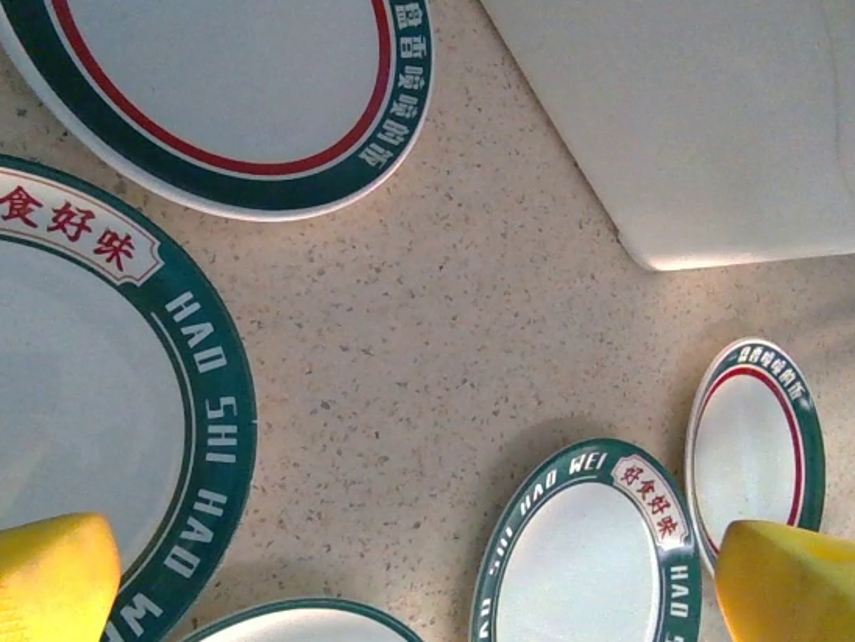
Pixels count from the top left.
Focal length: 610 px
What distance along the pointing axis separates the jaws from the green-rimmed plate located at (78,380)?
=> I'd say 0.108 m.
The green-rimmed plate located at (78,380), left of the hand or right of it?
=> Easy: left.
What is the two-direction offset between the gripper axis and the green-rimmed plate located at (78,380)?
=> It's 0.116 m to the left and 0.038 m down in the gripper's frame.
